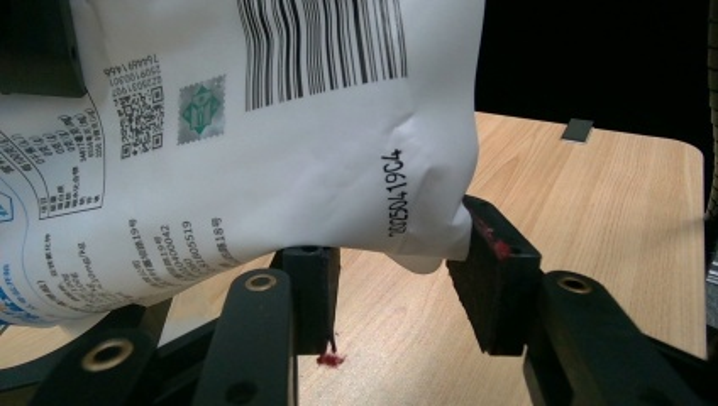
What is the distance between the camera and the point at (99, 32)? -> ~0.070 metres
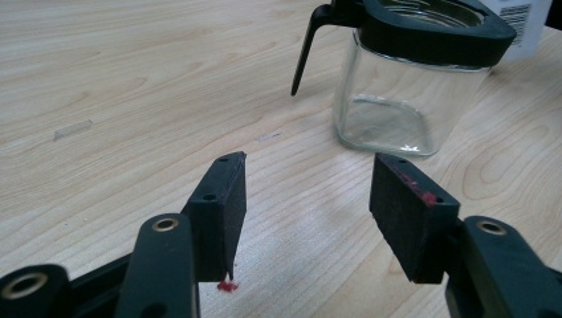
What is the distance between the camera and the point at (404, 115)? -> ~0.167 metres
